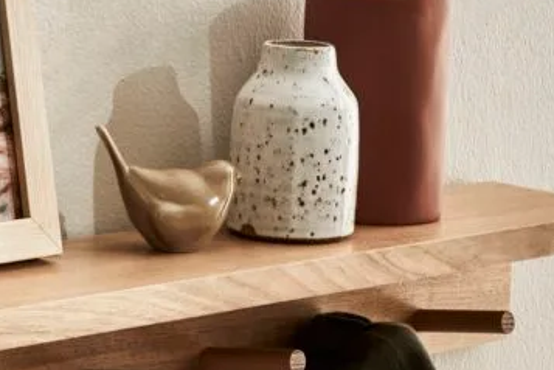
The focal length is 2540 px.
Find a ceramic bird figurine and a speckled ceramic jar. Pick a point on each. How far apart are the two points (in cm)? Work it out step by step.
Ceramic bird figurine: pixel (173, 199), depth ≈ 130.0 cm
Speckled ceramic jar: pixel (295, 146), depth ≈ 132.9 cm
Difference across the image ≈ 6.9 cm
Depth difference = 132.9 - 130.0 = 2.9 cm
Total distance = sqrt(difference across the image^2 + depth difference^2) = sqrt(6.9^2 + 2.9^2) = 7.5 cm
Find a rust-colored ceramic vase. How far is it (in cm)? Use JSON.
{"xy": [391, 87], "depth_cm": 138.2}
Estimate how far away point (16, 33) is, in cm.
127.7
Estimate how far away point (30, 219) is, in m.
1.273
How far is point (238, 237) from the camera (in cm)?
135.6
